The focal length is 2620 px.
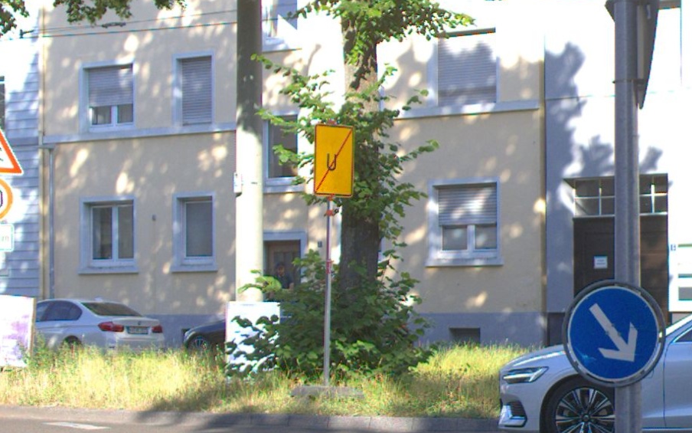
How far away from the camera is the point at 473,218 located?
5078 cm

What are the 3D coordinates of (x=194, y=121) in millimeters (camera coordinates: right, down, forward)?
(-3221, -2003, 56117)

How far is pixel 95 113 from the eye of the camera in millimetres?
58358

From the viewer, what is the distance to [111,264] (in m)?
58.0

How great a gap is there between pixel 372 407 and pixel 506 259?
23471mm

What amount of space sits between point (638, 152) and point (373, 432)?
2316cm

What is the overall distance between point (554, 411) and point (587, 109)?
27.3 m

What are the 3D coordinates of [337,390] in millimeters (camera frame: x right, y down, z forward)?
(-86, 1776, 26957)

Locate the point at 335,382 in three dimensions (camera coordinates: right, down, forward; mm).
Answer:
(-113, 1810, 28807)

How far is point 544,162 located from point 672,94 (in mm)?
3270

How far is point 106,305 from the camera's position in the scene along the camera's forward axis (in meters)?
51.5

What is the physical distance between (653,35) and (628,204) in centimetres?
346

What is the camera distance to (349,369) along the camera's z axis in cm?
2890

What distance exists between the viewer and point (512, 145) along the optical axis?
49897 millimetres

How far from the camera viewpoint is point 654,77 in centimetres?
4774

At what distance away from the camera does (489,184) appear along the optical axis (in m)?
50.4

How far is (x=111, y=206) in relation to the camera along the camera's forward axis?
58.0m
